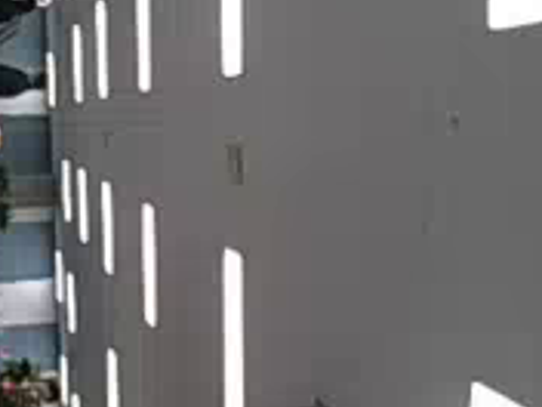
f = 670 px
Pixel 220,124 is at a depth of 472cm.
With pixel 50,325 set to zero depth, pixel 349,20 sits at -897cm.
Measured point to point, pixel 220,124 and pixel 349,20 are 177cm apart.
